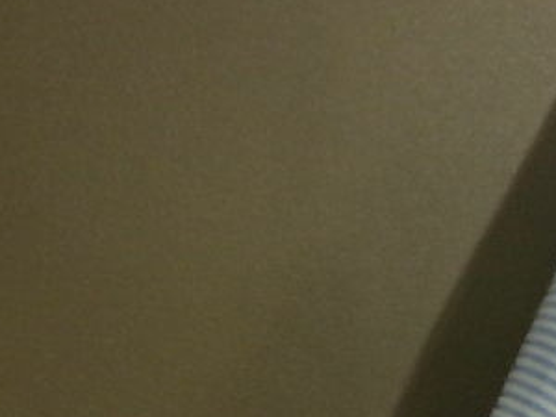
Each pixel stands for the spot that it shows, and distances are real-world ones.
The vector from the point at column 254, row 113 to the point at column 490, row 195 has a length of 1.9 in.
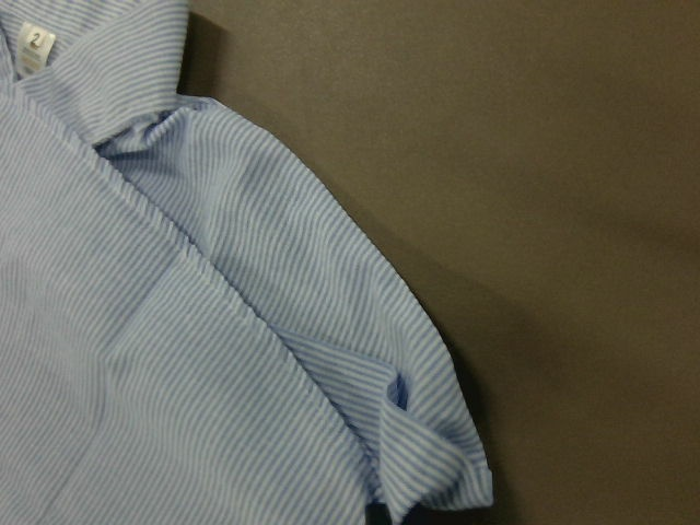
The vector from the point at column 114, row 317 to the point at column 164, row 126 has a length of 3.0 in.
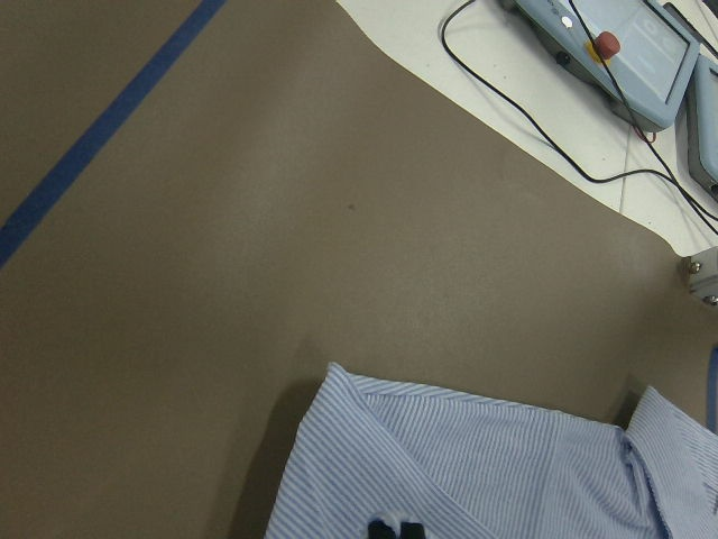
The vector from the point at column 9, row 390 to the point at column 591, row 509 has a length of 10.9 in.
